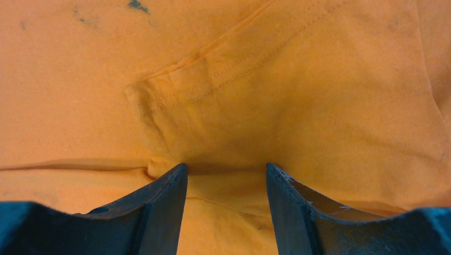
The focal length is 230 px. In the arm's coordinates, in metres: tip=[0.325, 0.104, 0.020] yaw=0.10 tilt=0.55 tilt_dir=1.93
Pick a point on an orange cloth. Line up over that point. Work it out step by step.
Orange cloth: pixel (304, 87)
Where the gripper would land: (227, 169)
Gap right in the picture ~ 0.044 m
Gap up in the picture ~ 0.054 m
Picture right, in the arm's axes = (cos(yaw), sin(yaw)) = (cos(0.10), sin(0.10)) = (0.995, 0.100)
Picture up, in the arm's axes = (-sin(yaw), cos(yaw)) = (-0.100, 0.995)
Move = gap right * picture right + gap up * picture up = 0.044 * (0.995, 0.100) + 0.054 * (-0.100, 0.995) = (0.038, 0.058) m
Goal = tip + move = (0.325, 0.104) + (0.038, 0.058) = (0.363, 0.162) m
Distance to move = sqrt(0.038**2 + 0.058**2) = 0.069 m
Lined up before moving (within 0.02 m)? 0.069 >= 0.02, so no
